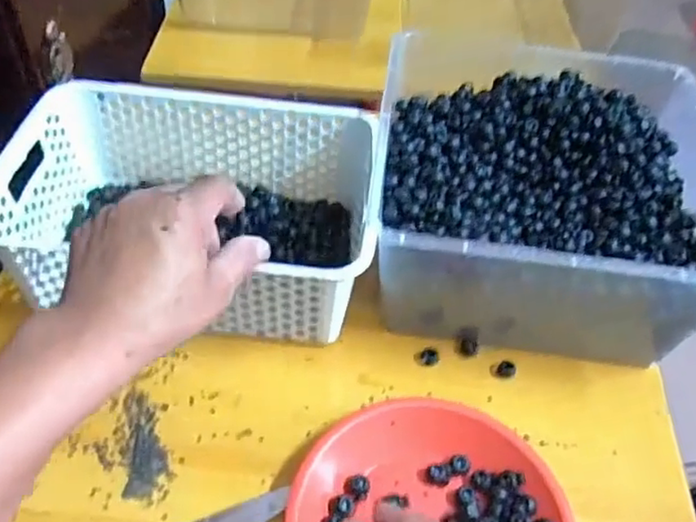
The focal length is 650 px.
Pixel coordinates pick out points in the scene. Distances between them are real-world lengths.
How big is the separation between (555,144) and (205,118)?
33.4cm

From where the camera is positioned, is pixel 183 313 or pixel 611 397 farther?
pixel 611 397

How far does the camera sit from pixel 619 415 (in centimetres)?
53.0

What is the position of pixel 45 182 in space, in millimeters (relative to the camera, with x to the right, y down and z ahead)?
(-276, -72, 592)

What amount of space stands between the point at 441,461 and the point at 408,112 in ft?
1.11

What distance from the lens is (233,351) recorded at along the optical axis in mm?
558

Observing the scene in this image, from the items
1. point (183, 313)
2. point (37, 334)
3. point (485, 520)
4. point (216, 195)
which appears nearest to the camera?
point (37, 334)

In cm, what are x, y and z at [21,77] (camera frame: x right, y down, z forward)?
(-33.8, -19.1, 67.4)

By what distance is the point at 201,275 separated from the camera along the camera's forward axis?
1.168 ft

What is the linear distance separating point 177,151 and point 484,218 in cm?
30.8

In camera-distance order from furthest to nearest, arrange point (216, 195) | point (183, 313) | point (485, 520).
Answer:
point (485, 520), point (216, 195), point (183, 313)

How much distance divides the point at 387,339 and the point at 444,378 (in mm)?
61

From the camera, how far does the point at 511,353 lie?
56.7 cm

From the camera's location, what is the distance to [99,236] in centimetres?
35.1

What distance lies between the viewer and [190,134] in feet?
2.08

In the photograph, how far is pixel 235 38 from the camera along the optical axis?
2.844 ft

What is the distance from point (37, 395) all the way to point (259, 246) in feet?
0.52

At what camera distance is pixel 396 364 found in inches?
22.07

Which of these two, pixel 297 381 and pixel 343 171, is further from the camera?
pixel 343 171

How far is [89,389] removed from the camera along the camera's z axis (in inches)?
12.27

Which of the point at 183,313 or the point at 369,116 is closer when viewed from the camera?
the point at 183,313

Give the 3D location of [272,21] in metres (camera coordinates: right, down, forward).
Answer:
(-0.107, -0.340, 0.923)

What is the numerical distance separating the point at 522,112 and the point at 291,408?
35.0 cm
